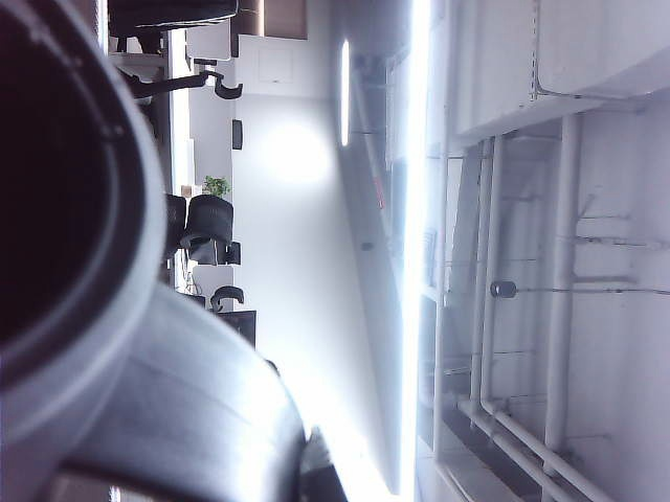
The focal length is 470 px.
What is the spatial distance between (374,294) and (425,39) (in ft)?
7.031

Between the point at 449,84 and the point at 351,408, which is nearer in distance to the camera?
the point at 449,84

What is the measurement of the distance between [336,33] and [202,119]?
2.403 meters

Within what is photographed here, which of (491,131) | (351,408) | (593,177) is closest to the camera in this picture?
(593,177)

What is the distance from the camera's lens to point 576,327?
2749 mm

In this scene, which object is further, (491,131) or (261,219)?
(261,219)

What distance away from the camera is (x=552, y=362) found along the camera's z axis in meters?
2.791

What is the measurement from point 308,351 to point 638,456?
2.374 metres

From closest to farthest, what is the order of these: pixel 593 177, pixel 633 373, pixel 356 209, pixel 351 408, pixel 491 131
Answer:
pixel 633 373
pixel 593 177
pixel 491 131
pixel 351 408
pixel 356 209

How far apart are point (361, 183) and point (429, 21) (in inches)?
60.94

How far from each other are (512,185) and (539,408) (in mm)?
1504

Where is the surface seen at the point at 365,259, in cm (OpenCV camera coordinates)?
(23.0, 9.6, 437.9)

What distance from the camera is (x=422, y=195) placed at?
147.95 inches

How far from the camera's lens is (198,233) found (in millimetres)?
1353

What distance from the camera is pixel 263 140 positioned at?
4.544m

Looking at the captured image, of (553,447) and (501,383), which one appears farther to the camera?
(501,383)

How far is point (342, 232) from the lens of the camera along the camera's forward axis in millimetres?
4417

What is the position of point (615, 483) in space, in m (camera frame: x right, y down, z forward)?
(1.423, 1.218, 2.473)

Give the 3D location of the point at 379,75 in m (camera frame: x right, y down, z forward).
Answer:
(0.398, -1.799, 4.937)

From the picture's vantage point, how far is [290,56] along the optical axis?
4.924 m

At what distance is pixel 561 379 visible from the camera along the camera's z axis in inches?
109.36

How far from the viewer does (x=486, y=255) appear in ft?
11.057

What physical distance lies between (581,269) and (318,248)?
2232 millimetres
